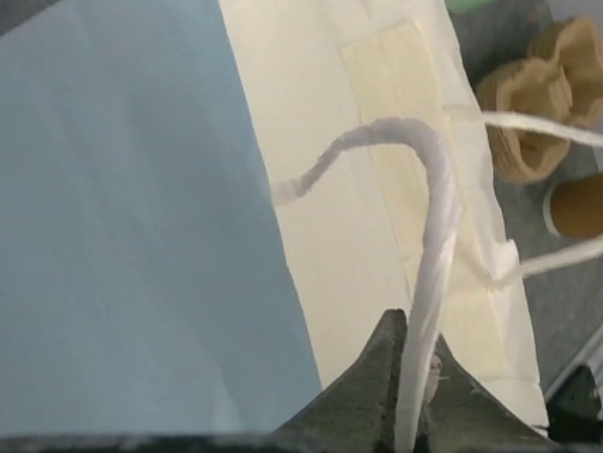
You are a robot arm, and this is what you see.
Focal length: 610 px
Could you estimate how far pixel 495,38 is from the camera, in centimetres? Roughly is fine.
63
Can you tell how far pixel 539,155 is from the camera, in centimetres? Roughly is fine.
56
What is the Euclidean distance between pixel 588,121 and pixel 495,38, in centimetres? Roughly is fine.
13
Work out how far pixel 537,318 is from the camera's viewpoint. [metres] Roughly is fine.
0.65
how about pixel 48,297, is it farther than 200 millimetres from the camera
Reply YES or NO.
YES
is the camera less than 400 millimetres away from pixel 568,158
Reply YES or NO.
NO
